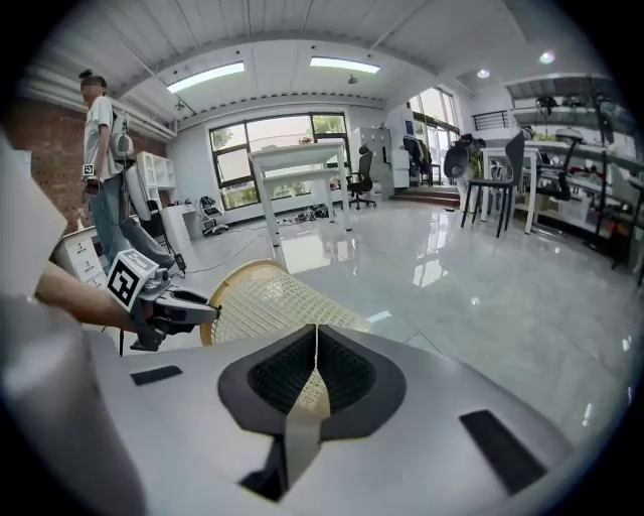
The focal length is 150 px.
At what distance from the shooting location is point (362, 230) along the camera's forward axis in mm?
1385

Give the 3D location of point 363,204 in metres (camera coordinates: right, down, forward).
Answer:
(0.987, -1.063, 3.172)

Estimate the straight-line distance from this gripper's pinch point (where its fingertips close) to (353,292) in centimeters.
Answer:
50.8

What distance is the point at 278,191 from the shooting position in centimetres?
373.3

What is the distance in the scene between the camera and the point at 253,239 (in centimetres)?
172.3

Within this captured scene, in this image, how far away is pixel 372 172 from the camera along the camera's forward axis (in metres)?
3.418

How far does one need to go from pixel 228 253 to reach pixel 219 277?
55.0 cm

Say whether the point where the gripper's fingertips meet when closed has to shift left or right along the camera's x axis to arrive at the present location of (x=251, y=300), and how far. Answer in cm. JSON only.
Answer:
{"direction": "left", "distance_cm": 10.6}

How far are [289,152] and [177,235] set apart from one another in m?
2.532

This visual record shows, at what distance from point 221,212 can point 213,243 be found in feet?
3.501

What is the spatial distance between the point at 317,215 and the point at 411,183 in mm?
3552

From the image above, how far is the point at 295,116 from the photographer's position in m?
3.149

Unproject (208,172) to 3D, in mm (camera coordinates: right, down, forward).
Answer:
(-2653, -1925, 2947)

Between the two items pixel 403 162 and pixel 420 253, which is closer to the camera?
pixel 420 253

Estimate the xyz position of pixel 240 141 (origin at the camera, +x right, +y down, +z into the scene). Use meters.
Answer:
(-1.949, -2.785, 3.067)

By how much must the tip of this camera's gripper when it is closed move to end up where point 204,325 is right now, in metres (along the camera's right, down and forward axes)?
(-0.190, 0.072, 0.105)

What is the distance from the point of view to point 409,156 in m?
3.520

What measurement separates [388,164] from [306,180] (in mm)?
3260

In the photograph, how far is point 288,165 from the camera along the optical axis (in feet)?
4.880

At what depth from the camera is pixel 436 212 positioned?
176.6cm

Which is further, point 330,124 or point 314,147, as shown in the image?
point 330,124

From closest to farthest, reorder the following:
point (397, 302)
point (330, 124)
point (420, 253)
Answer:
1. point (397, 302)
2. point (420, 253)
3. point (330, 124)

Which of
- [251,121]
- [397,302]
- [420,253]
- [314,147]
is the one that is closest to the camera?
[397,302]

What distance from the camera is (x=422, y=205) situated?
2.463 meters

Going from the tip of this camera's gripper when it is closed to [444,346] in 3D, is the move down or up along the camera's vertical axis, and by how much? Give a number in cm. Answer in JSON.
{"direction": "down", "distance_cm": 19.3}

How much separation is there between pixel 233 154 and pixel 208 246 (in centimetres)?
278.0

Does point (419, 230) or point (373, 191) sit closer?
point (419, 230)
